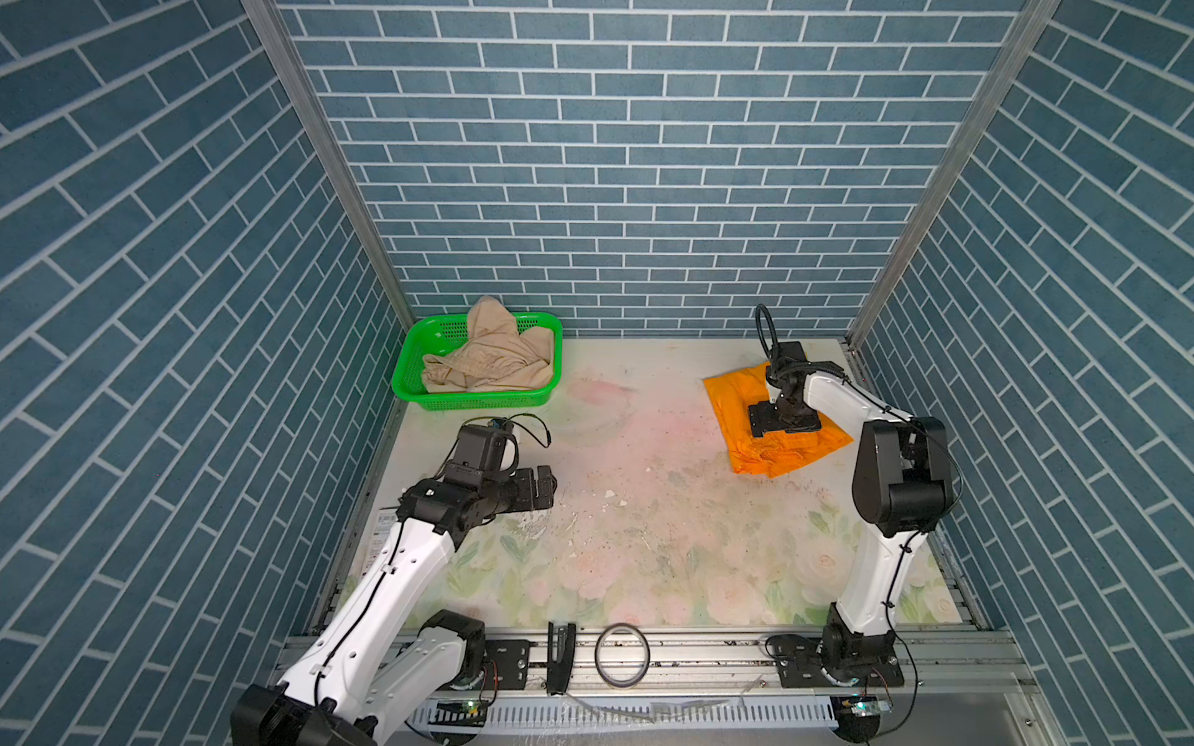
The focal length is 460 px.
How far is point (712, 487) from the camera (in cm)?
96.5
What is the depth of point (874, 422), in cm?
57.7
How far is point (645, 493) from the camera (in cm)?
96.1
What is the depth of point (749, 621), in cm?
79.9
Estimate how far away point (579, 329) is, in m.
1.279
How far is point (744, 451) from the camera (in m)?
0.989
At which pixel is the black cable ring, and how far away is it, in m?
(617, 626), 0.782 m
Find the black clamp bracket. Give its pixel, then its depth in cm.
(563, 637), 76.2 cm
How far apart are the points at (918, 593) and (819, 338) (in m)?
0.681
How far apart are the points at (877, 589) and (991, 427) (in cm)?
43.3
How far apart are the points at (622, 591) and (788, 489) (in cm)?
40.6
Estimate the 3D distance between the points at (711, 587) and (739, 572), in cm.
6.0
